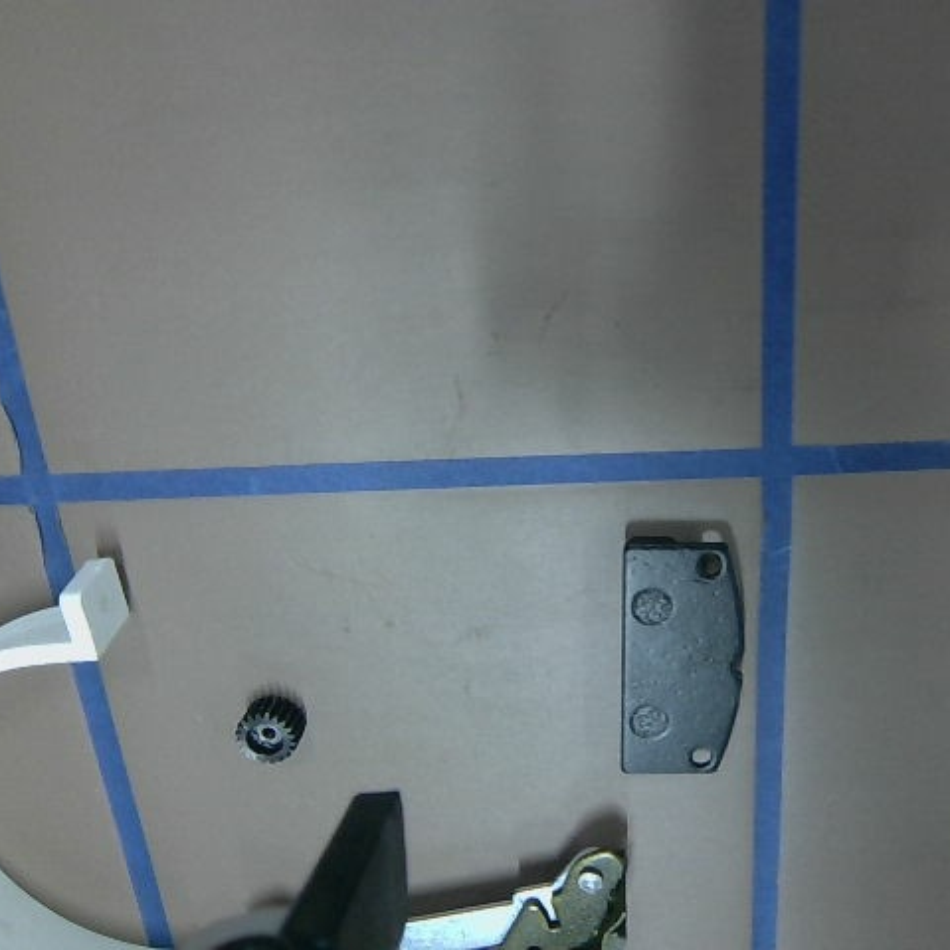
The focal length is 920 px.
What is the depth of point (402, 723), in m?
0.33
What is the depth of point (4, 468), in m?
0.30
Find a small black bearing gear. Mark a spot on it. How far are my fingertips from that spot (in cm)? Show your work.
Where the fingertips would meet: at (678, 807), depth ≈ 16.0 cm
Small black bearing gear: at (270, 731), depth ≈ 32.7 cm
Ahead = object depth - fingertip depth = 32.7 - 16.0 = 16.7 cm
Right of the fingertips ≈ -13.3 cm
Down from the fingertips ≈ 3.3 cm
Straight-line distance = √(ahead² + right² + down²) = √(16.7² + (-13.3)² + 3.3²) = 21.6 cm
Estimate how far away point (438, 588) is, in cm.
31.4
